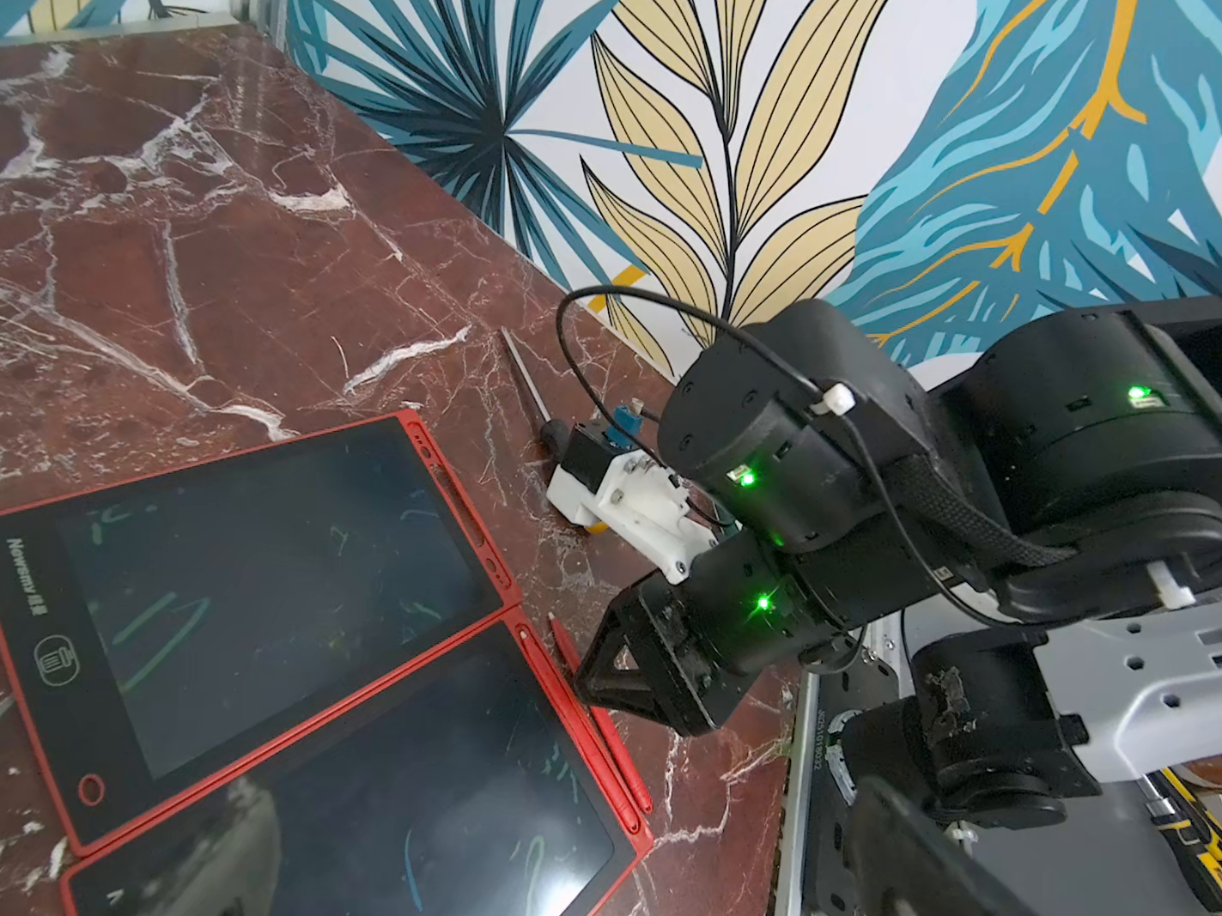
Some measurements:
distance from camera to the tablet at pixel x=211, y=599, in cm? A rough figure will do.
28 cm.

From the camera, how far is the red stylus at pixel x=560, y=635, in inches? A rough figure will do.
14 in.

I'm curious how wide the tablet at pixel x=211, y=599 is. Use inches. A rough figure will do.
6 in.

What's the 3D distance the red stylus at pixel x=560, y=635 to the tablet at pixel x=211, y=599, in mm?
191 mm.

